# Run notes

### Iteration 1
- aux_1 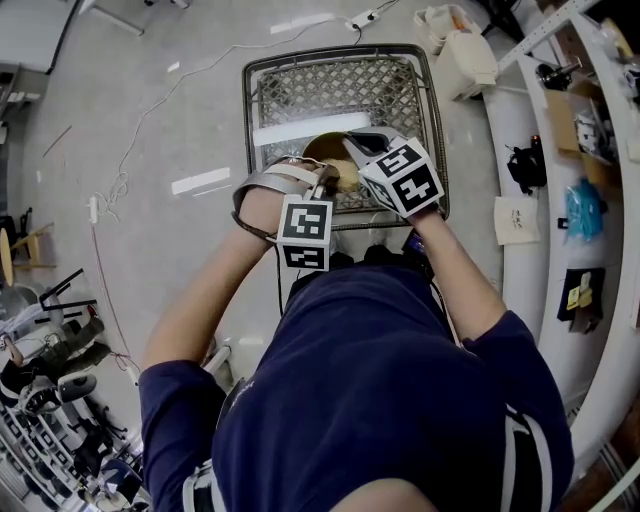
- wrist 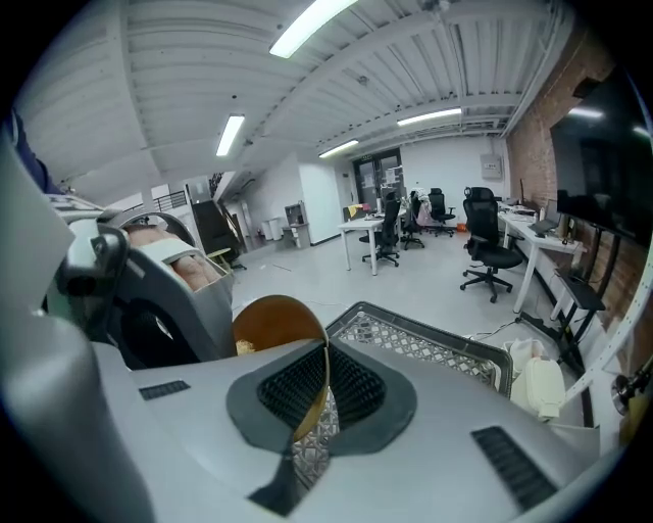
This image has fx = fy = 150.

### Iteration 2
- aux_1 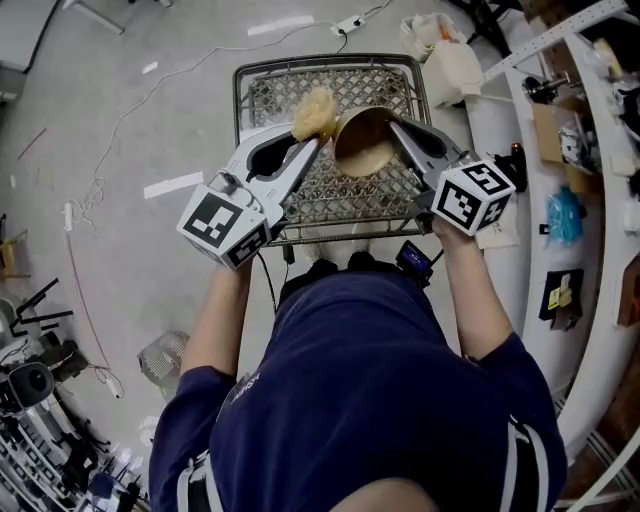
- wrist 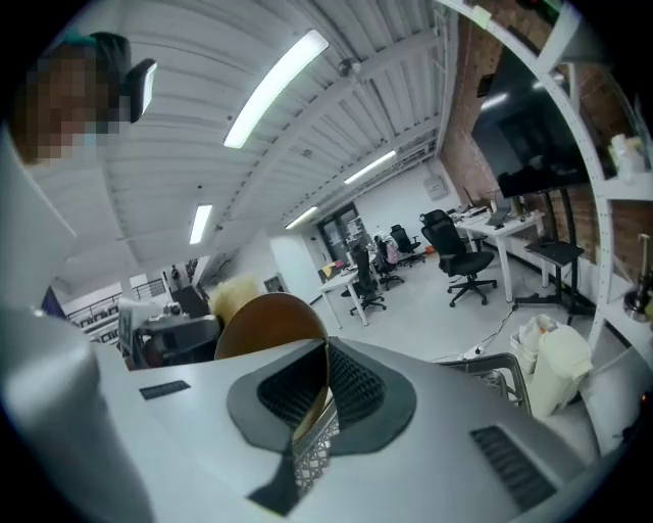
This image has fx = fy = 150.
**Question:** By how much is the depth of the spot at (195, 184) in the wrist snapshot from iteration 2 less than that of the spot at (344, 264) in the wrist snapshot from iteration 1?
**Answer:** 1.17 m.

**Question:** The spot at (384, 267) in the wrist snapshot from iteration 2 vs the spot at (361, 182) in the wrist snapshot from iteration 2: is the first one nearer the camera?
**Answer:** Yep.

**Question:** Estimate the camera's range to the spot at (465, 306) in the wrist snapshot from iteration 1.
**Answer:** 1.20 m.

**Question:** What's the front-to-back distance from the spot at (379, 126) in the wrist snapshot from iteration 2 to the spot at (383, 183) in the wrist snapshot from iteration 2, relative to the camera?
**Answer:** 2.24 m.

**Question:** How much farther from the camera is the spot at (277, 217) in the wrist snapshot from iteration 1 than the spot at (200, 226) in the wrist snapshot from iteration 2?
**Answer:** 2.94 m.

